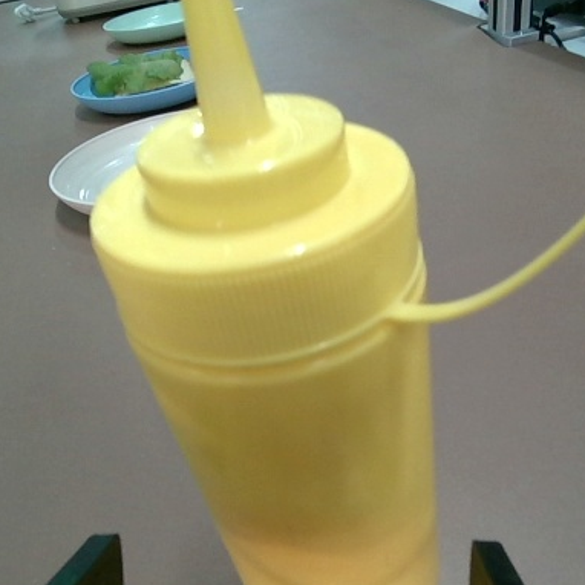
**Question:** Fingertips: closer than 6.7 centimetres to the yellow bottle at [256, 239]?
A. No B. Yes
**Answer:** A. No

